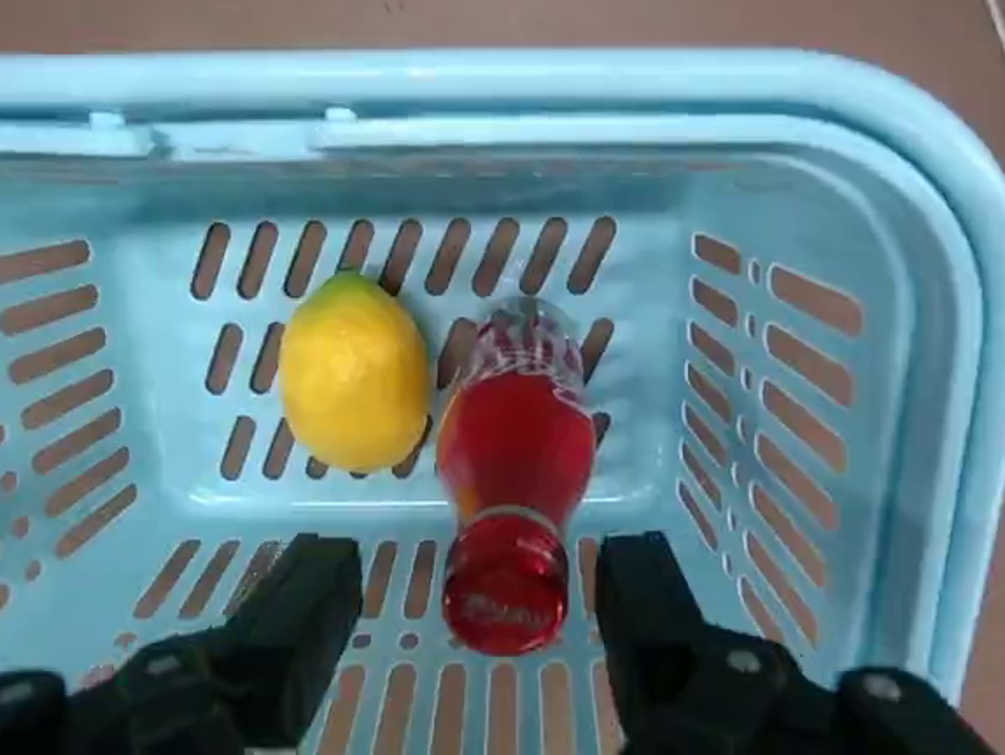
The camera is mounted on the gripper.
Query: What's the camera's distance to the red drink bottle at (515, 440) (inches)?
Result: Roughly 7.4 in from the viewpoint.
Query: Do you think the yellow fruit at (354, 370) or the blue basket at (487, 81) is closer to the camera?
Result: the blue basket
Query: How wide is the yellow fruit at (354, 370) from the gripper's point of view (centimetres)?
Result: About 6.1 cm.
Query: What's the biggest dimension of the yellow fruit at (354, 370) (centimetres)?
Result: I make the yellow fruit at (354, 370) about 8.7 cm.
